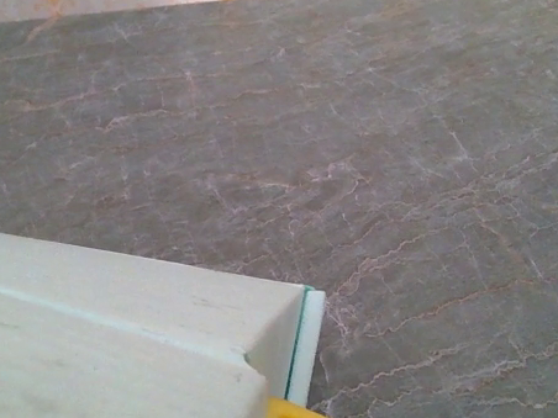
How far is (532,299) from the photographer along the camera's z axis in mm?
206

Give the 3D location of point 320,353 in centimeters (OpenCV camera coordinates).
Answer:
(1.7, 5.8, 19.2)

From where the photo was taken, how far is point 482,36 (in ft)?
1.142

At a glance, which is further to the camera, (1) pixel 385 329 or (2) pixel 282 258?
(2) pixel 282 258

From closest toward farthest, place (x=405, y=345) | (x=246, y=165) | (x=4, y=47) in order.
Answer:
(x=405, y=345) → (x=246, y=165) → (x=4, y=47)

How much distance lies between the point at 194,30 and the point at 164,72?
5.8 centimetres

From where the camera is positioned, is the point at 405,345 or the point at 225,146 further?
the point at 225,146

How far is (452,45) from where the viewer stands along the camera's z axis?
0.343 m

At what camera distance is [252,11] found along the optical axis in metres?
0.389

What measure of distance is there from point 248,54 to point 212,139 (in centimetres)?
9.4

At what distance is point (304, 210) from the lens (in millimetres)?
245

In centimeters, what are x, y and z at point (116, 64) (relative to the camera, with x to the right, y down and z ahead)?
(-11.7, -10.4, 34.6)

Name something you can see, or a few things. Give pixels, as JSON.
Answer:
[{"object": "paper box", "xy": [61, 354]}]

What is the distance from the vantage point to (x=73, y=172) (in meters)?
0.271

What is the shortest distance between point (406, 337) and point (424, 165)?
0.104 meters

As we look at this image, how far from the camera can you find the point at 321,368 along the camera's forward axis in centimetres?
18.8

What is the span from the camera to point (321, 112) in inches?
11.72

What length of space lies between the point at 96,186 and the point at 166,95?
3.42 inches
